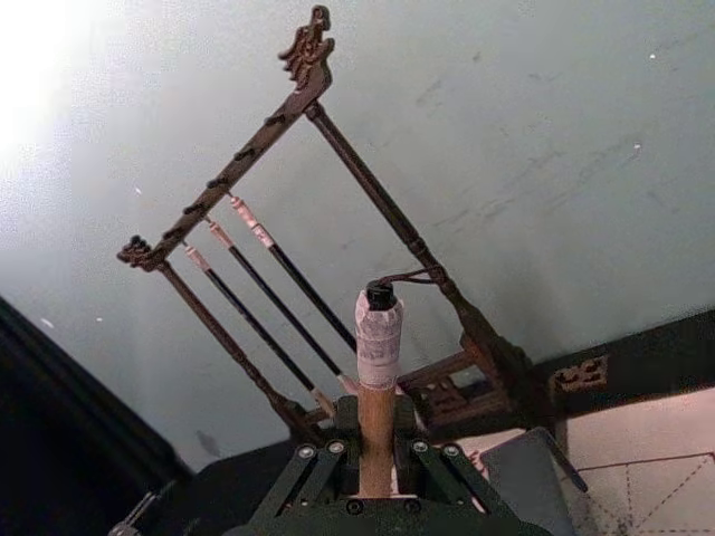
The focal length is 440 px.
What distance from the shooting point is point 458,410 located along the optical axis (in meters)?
0.39

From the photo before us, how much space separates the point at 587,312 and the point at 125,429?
95.5cm

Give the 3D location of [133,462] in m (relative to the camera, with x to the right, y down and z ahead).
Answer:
(-0.481, 0.423, 0.947)

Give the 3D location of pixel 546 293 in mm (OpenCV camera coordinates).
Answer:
(188, 24, 429)

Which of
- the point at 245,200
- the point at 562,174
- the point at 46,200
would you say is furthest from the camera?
the point at 46,200

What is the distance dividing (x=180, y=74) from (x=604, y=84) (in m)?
0.41

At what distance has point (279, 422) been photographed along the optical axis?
2.476 feet

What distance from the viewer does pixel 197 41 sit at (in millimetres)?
444

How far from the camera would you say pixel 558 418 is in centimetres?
36.0

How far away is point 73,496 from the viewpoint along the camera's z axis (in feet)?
2.95

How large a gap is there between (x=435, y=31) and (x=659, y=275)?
28.1cm

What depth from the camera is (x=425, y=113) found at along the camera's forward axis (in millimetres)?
389

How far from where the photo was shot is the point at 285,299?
58.7 cm

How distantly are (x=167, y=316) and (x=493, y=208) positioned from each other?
0.56 metres

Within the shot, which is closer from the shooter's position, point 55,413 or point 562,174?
point 562,174

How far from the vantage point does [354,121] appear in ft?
1.38

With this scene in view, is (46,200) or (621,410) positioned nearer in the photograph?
(621,410)

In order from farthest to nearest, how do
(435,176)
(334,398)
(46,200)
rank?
(46,200) > (334,398) > (435,176)

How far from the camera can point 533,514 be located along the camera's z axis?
0.25 metres

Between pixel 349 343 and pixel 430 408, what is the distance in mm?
99

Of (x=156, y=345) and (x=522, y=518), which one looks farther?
(x=156, y=345)

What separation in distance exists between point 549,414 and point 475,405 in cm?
5.9

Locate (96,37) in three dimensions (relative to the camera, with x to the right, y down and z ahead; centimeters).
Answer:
(-29.1, -26.1, 49.1)
